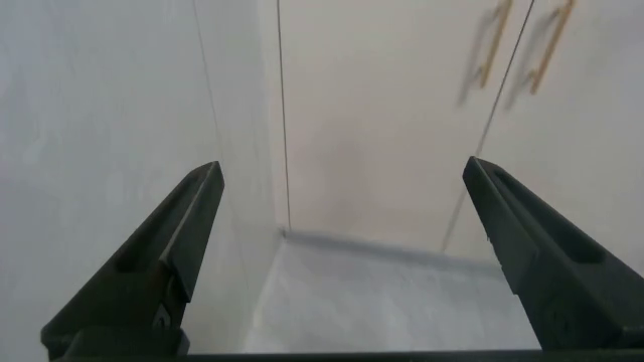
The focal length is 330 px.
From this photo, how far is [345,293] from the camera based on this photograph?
867 millimetres

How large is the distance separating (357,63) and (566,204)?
1.733ft

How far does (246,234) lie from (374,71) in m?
0.409

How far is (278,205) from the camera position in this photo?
0.835 m

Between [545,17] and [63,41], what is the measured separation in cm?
61.6

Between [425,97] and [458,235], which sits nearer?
[425,97]

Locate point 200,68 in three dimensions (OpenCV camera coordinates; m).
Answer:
(-0.164, -0.164, 0.450)

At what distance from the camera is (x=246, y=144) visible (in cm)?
61.7

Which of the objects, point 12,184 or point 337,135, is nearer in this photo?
point 12,184

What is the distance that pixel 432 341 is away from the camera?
775 millimetres

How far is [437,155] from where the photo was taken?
26.43 inches

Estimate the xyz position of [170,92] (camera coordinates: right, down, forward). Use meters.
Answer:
(-0.183, -0.117, 0.400)

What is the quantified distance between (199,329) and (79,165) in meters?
0.360

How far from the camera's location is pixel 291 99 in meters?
0.662

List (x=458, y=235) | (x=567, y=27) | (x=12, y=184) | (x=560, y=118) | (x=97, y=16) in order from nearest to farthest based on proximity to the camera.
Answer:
(x=12, y=184) → (x=97, y=16) → (x=567, y=27) → (x=560, y=118) → (x=458, y=235)

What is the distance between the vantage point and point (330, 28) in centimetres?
56.7

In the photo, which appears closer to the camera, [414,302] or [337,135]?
[337,135]

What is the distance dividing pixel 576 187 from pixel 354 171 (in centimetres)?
45.1

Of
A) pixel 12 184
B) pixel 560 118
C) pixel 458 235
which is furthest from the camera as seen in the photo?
pixel 458 235

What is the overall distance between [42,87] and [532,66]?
64.9cm

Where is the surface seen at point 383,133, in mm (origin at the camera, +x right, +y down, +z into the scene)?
(130, -110, 665)

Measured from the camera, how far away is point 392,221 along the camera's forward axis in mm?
800

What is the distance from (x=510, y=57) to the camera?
53.4 cm
